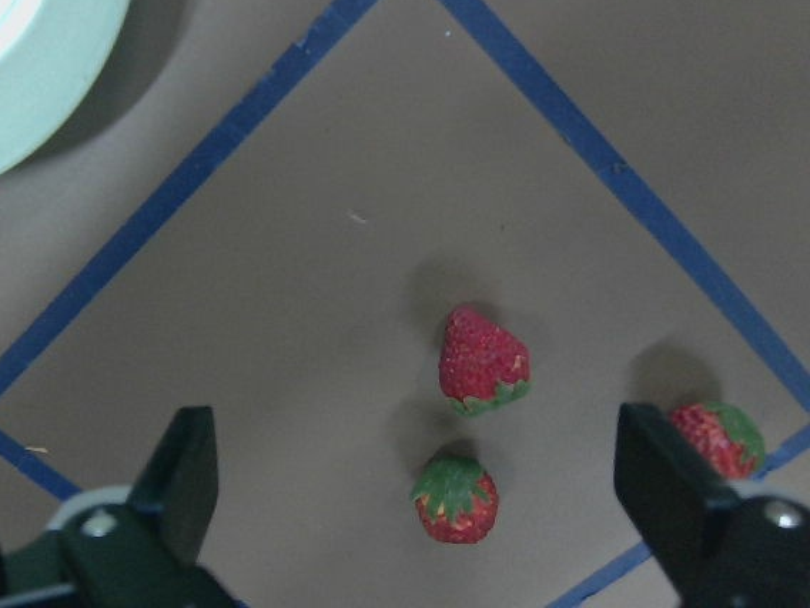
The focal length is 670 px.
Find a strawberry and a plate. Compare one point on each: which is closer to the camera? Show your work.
Strawberry: at (485, 371), depth ≈ 22.0 cm
Plate: at (13, 7), depth ≈ 19.9 cm
Compare the depths: 19.9 < 22.0
Closer to the camera: plate
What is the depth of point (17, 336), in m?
0.244
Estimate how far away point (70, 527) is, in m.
0.098
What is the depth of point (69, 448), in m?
0.259
